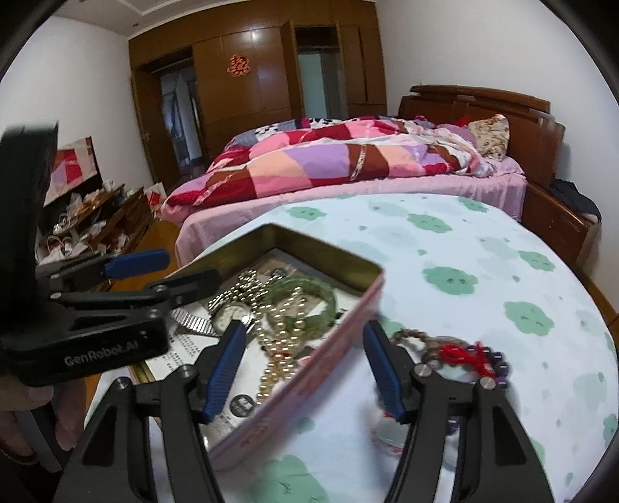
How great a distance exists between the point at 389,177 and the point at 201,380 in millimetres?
998

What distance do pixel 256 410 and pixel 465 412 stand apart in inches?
3.69

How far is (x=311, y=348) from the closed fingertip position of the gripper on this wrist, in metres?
0.06

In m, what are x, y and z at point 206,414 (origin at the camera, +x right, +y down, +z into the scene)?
(-0.031, 0.048, 0.060)

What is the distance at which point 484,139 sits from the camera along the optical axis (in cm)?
105.5

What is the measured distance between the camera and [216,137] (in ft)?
8.95

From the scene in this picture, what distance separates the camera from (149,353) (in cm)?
7.6

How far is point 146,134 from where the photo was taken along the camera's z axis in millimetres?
2318

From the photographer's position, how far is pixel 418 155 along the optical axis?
94.2 centimetres

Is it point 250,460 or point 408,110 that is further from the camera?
point 408,110

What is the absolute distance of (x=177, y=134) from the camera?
11.468 feet

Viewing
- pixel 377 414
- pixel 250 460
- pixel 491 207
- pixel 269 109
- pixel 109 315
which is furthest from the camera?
pixel 269 109

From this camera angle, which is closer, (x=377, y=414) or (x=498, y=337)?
(x=377, y=414)

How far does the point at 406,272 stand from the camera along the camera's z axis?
9.43 inches

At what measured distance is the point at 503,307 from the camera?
0.567ft

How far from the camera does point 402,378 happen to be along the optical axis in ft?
0.23

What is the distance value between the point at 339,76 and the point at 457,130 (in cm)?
215.2

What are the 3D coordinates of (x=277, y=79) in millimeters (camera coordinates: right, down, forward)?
(-327, -2400, 2394)

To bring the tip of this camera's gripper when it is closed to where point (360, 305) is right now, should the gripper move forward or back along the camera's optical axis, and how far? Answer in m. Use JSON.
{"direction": "forward", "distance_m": 0.026}

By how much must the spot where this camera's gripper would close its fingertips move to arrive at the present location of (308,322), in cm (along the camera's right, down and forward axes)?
(0.4, 1.0, 5.4)

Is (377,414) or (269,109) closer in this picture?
(377,414)

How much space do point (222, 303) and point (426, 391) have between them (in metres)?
0.19

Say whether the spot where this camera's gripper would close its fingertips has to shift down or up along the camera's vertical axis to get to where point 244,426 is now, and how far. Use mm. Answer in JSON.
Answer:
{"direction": "down", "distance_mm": 43}

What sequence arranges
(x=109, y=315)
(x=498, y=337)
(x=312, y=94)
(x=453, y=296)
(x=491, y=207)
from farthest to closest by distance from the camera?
(x=312, y=94), (x=491, y=207), (x=453, y=296), (x=498, y=337), (x=109, y=315)

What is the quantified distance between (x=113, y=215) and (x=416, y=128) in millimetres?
2359

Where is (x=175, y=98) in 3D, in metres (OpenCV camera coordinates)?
(-2.387, -3.117, 3.185)

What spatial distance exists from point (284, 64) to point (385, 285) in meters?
3.34
